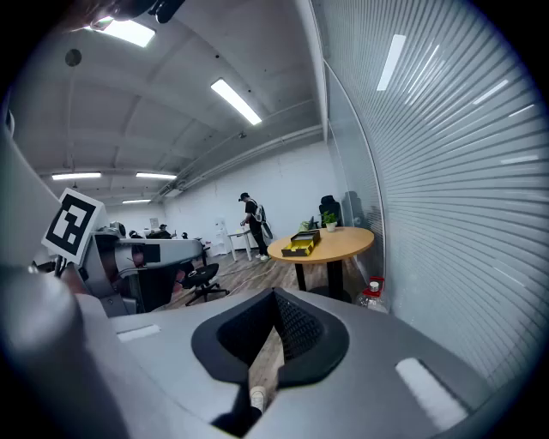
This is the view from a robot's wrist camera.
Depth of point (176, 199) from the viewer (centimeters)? 526.4 cm or so.
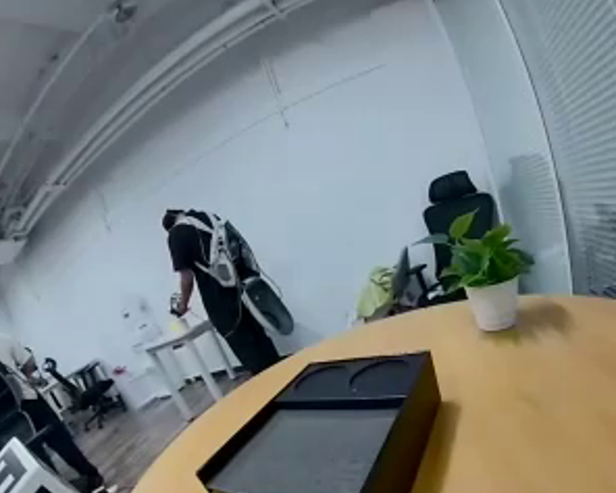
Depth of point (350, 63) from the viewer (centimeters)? 244.9 cm or so.
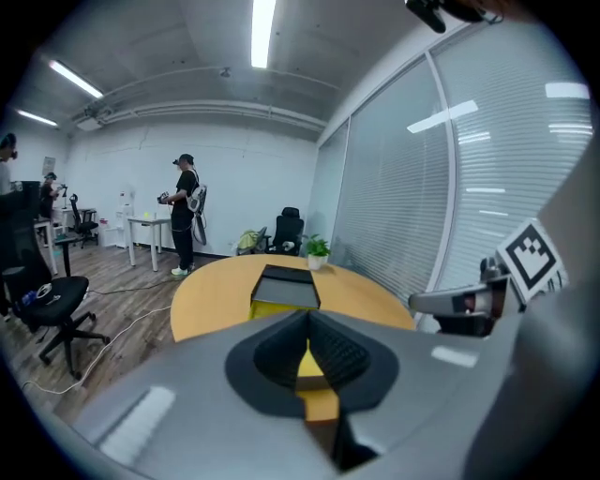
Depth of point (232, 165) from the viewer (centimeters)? 228.3 cm or so.
